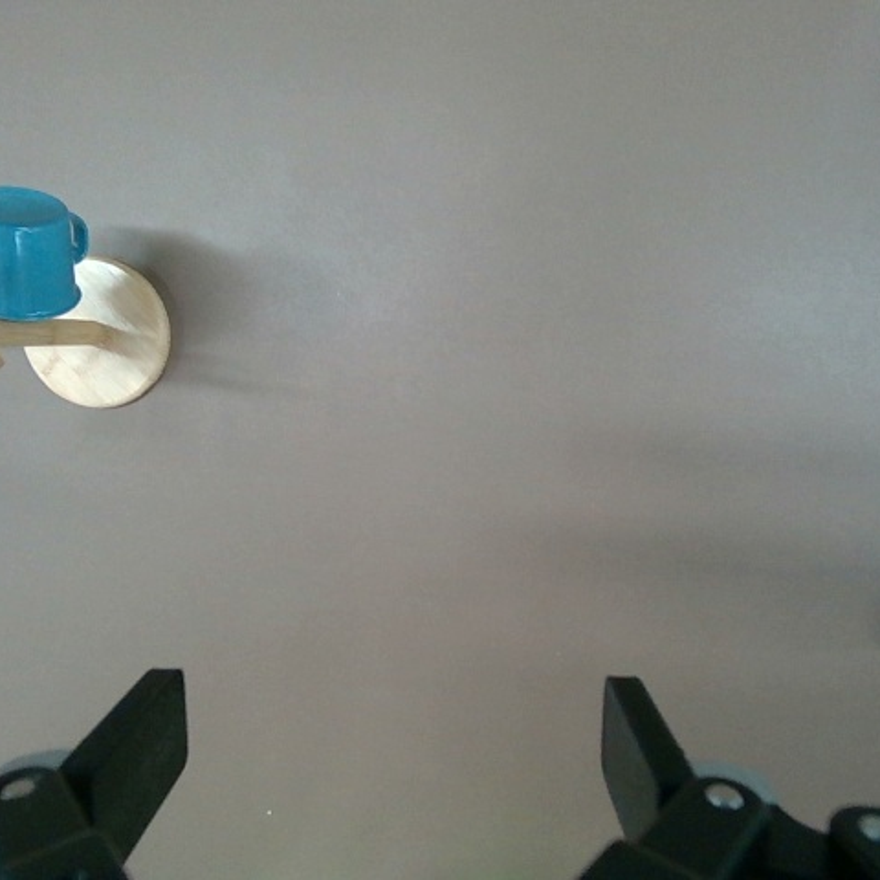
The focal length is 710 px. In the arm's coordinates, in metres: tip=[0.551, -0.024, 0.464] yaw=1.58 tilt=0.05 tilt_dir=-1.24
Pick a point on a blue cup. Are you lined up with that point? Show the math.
Blue cup: pixel (24, 242)
Going straight down, the gripper lands at: (455, 462)
Offset right in the image: about -0.274 m
Offset up in the image: about 0.172 m
Image right, in the arm's axes = (cos(yaw), sin(yaw)) = (cos(1.58), sin(1.58)) = (-0.009, 1.000)
Image up, in the arm's axes = (-sin(yaw), cos(yaw)) = (-1.000, -0.009)
Move = offset right * image right + offset up * image up = -0.274 * (-0.009, 1.000) + 0.172 * (-1.000, -0.009) = (-0.170, -0.276) m
Goal = tip + move = (0.551, -0.024) + (-0.170, -0.276) = (0.381, -0.300) m
Distance to move = sqrt((-0.170)^2 + (-0.276)^2) = 0.324 m
Lined up (within 0.02 m)? 0.324 >= 0.02, so no
